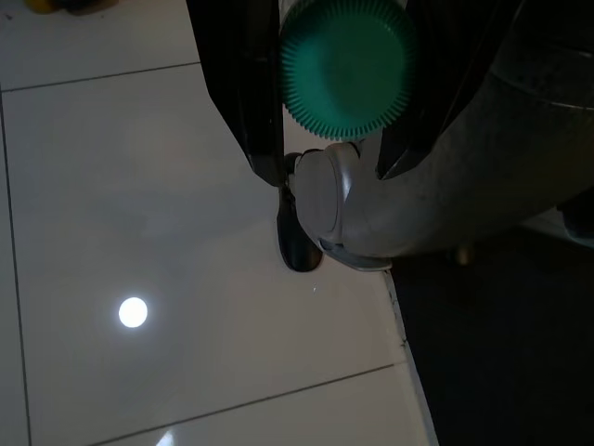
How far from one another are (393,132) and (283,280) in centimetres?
50.7

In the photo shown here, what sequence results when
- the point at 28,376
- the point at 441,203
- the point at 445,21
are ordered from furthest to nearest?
the point at 28,376 → the point at 441,203 → the point at 445,21

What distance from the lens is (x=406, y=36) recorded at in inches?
2.89

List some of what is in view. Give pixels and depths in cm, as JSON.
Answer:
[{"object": "green ribbed cap", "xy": [349, 57], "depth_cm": 7.4}]

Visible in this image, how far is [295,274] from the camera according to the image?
586 millimetres

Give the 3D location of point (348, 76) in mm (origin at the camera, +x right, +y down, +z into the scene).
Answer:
(10, -28, 75)

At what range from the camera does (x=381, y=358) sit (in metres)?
0.584

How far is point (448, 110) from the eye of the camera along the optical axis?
85mm

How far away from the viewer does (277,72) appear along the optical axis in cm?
7.2

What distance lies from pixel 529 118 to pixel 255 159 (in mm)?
80

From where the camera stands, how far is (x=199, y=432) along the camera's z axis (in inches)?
20.77

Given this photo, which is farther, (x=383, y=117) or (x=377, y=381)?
(x=377, y=381)

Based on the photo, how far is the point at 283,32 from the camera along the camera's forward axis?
7.7cm

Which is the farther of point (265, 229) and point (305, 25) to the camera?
point (265, 229)

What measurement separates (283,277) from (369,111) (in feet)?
1.697

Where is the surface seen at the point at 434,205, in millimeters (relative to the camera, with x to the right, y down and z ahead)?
(60, -6, 163)

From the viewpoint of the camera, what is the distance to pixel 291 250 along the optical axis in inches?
22.67
